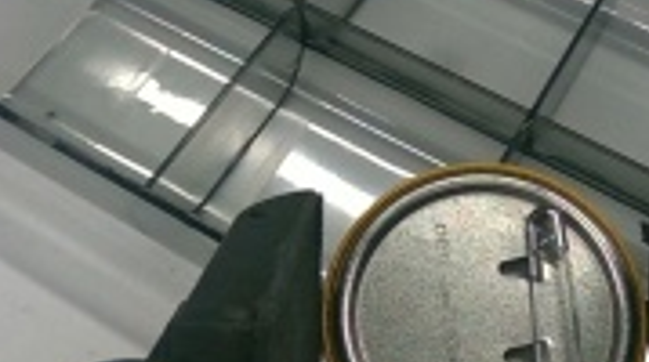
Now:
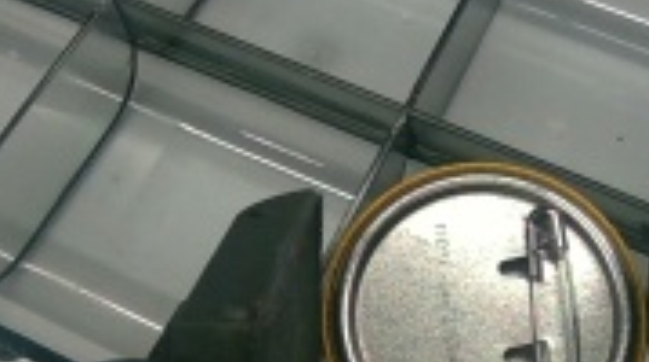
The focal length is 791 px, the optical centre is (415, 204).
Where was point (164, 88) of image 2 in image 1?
[322, 79]
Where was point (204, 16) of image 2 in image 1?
[354, 25]
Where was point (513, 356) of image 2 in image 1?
moved
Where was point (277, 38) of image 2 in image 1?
[413, 48]
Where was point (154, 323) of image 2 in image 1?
hidden
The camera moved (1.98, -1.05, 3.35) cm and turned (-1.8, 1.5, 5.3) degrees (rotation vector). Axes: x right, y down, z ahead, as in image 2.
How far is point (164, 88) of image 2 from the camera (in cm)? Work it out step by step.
Match in image 1: (322, 79)
Lens distortion: small
Without the rotation = (322, 79) rotated by (1.8, -1.5, -5.3) degrees = (288, 63)
Disparity in x = 288 - 164 = 124 px
Pixels from centre = 288 - 415 = -127 px
Depth = (focal length · move right - pixels from centre · move ahead) / disparity = (791 · 1.98 - (-127) · 3.35) / 124 = (1566.18 - (-425.45)) / 124 = 1991.63 / 124 = 16.1 cm
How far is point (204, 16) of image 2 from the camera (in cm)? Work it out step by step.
Match in image 1: (354, 25)
Lens distortion: small
Without the rotation = (354, 25) rotated by (1.8, -1.5, -5.3) degrees = (315, 6)
Disparity in x = 315 - 204 = 111 px
Pixels from centre = 315 - 415 = -100 px
Depth = (focal length · move right - pixels from centre · move ahead) / disparity = (791 · 1.98 - (-100) · 3.35) / 111 = (1566.18 - (-335)) / 111 = 1901.18 / 111 = 17.1 cm
